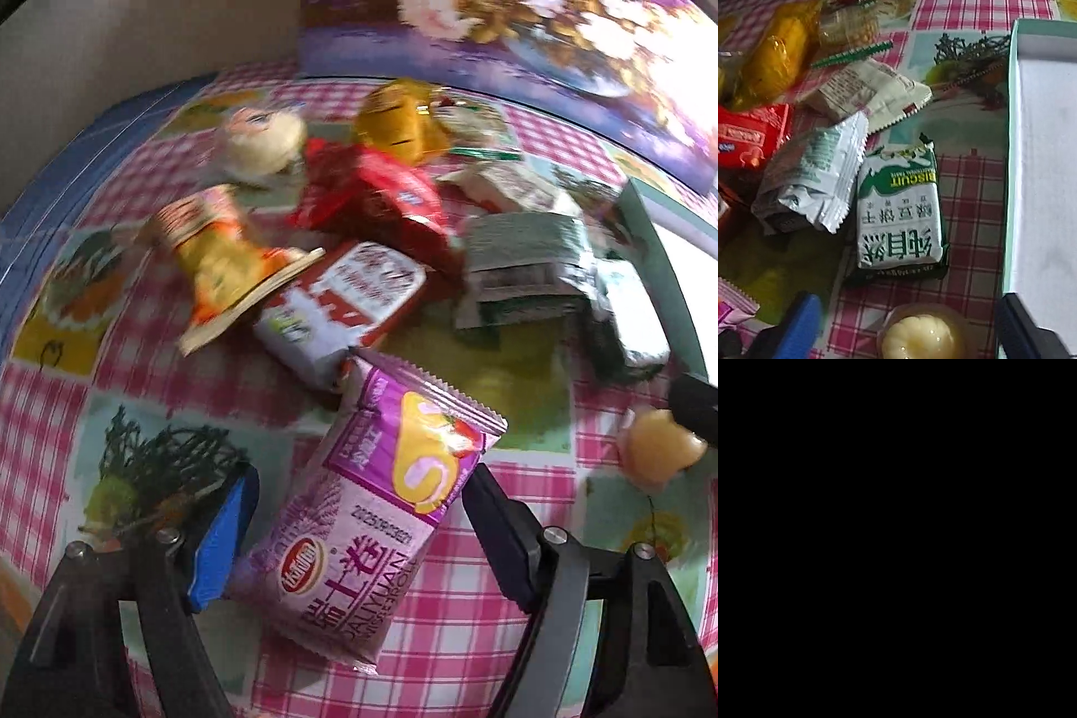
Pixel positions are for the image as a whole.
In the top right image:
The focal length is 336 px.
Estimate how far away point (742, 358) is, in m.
0.077
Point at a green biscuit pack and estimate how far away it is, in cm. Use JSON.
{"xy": [901, 222], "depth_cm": 16.0}
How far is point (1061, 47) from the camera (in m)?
0.207
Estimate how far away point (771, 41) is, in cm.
23.0
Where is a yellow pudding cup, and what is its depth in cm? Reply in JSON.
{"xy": [923, 348], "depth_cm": 12.3}
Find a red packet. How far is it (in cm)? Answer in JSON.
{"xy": [740, 143], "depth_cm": 20.3}
